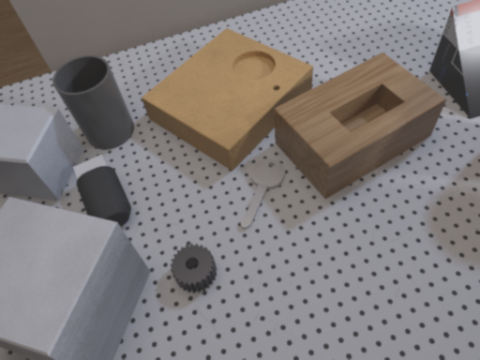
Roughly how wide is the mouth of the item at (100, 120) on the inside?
Approx. 1.3 inches
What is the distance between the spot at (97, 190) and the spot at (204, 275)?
Approx. 3.3 inches
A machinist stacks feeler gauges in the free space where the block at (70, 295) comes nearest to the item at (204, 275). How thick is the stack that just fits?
Approx. 0.6 inches
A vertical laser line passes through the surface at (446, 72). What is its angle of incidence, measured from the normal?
Approx. 90 degrees
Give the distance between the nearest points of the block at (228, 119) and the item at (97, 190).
Approx. 1.9 inches
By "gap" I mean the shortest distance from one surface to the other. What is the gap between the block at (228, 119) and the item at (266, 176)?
Approx. 0.4 inches
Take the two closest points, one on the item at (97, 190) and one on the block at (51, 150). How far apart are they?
Approx. 0.4 inches
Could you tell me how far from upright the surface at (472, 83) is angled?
Approx. 44 degrees
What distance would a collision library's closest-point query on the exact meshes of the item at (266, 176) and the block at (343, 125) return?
Approx. 0.3 inches
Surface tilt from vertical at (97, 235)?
Approx. 90 degrees
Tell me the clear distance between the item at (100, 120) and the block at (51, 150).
Approx. 0.2 inches
